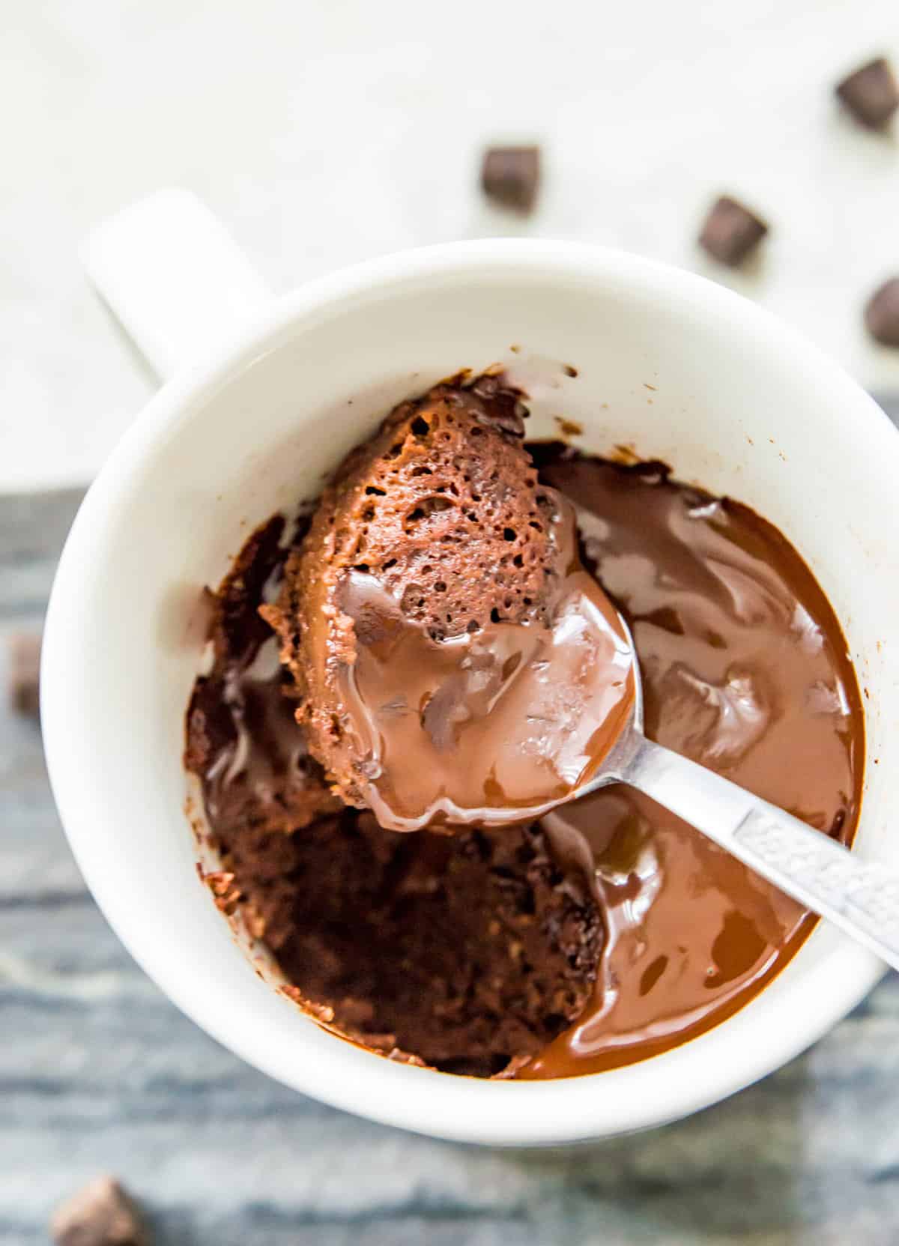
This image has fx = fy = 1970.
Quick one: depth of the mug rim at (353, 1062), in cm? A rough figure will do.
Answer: 19 cm
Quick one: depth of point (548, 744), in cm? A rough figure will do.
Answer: 21 cm
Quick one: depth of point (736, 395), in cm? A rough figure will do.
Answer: 20 cm
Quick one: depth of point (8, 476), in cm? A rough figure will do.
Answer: 27 cm
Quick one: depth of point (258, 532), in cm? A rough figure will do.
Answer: 22 cm
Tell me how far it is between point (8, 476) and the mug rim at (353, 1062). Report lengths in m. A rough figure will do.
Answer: 0.11 m
